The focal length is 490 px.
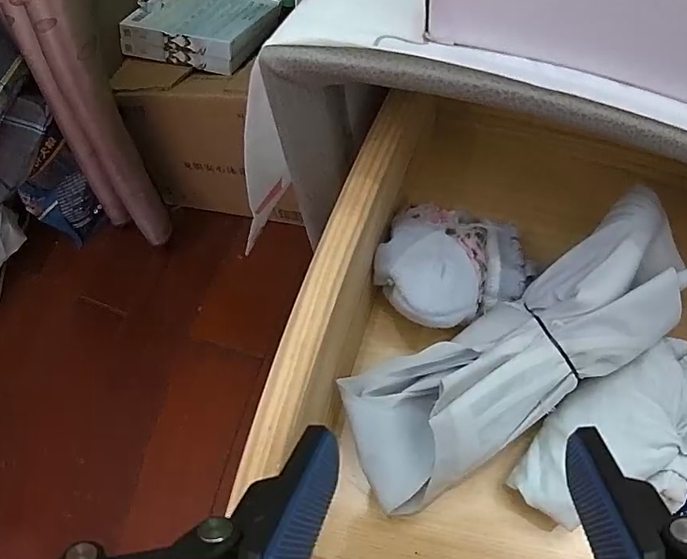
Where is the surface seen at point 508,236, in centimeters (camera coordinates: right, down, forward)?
(8.3, -2.3, 23.6)

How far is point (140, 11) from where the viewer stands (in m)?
0.533

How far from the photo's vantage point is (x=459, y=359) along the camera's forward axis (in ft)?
0.615

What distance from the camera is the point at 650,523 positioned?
64 mm

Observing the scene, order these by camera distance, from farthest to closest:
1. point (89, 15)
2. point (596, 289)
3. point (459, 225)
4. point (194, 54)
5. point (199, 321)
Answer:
point (199, 321) → point (194, 54) → point (89, 15) → point (459, 225) → point (596, 289)

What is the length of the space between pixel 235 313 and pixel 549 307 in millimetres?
506

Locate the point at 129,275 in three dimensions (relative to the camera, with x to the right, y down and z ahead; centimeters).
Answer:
(-33.1, -0.9, 69.5)

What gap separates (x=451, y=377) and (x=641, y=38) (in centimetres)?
14.2

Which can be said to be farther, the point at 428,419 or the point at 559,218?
the point at 559,218

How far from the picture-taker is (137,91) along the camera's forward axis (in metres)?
0.528

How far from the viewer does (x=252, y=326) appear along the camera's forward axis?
62.6 centimetres

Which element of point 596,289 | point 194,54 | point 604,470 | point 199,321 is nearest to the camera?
point 604,470

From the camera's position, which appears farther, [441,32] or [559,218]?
[559,218]

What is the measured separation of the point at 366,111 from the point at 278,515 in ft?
0.664

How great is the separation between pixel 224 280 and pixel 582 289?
1.813 ft

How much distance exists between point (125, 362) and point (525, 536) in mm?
582

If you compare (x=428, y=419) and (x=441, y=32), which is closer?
(x=441, y=32)

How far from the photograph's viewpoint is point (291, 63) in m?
0.170

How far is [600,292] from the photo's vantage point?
0.177 metres

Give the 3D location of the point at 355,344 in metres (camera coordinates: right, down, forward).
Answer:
(0.006, 0.033, 0.245)

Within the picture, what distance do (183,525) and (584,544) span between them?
1.576 ft

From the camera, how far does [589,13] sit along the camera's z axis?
0.409ft

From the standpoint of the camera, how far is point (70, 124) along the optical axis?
0.497 metres
